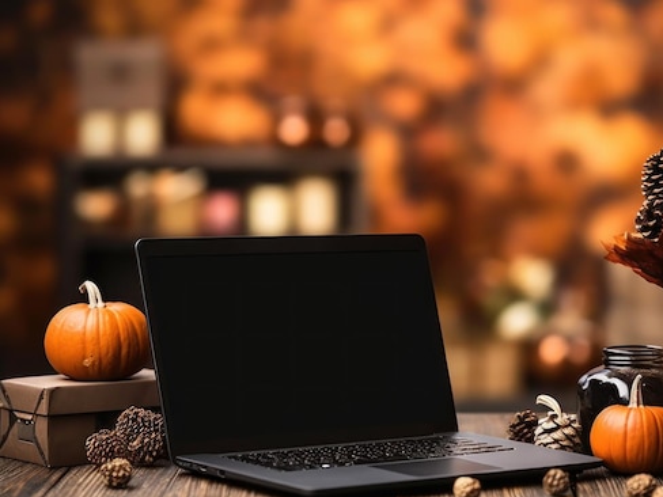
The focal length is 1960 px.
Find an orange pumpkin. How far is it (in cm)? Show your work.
Location: (97, 338)
Edges: (45, 338), (147, 340)
Apparent size = √((147 - 45)² + (340 - 338)²) = 102 px
True size ≈ 9.3 cm
Distance = focal length × true size / apparent size = 1960 × 9.3 / 102 = 178.7 cm
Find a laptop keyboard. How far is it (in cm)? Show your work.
Location: (368, 452)
Edges: (230, 458), (507, 447)
Apparent size = √((507 - 230)² + (458 - 447)²) = 277 px
True size ≈ 23.6 cm
Distance = focal length × true size / apparent size = 1960 × 23.6 / 277 = 167.0 cm
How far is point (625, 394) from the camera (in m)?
1.722
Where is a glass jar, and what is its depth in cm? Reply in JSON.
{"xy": [621, 382], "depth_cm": 172.7}
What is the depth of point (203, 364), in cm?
170.1
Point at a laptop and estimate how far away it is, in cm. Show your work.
Location: (311, 368)
Edges: (140, 279), (593, 466)
Apparent size = √((593 - 140)² + (466 - 279)²) = 490 px
True size ≈ 43.4 cm
Distance = focal length × true size / apparent size = 1960 × 43.4 / 490 = 173.6 cm
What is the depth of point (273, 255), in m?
1.774
